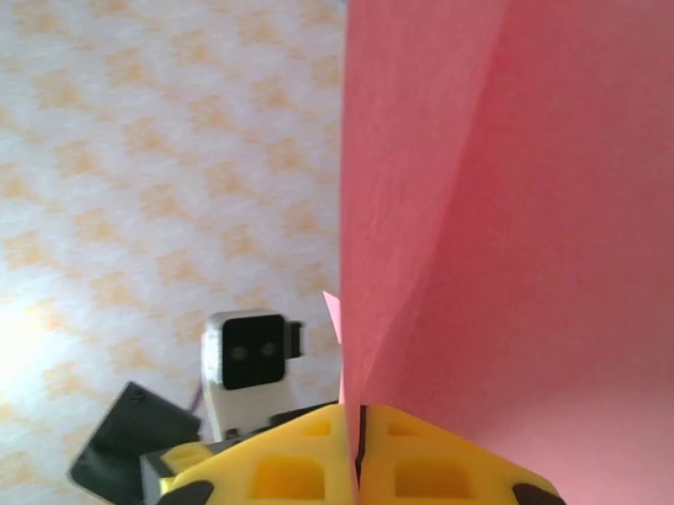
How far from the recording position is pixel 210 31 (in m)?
0.695

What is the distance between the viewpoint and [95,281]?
0.698 m

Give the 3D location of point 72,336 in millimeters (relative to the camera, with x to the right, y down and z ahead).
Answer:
(-374, 119, 699)

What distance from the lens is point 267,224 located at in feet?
2.381

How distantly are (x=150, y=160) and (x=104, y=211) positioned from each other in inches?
3.79

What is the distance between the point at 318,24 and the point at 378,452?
2.442 ft

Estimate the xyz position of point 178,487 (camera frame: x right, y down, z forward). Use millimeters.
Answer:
(-21, 31, 64)

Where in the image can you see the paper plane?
(557,202)

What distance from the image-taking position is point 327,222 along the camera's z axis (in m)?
0.738

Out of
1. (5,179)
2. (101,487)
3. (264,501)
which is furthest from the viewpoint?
(5,179)

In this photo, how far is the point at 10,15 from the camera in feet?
2.165

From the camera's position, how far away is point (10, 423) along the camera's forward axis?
69.6 centimetres

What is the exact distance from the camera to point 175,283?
0.713m

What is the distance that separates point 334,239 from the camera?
2.426ft

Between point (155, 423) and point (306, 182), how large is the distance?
0.473 metres

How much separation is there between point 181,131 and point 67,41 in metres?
0.189

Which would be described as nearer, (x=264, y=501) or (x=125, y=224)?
(x=264, y=501)

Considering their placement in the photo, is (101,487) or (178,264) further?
(178,264)
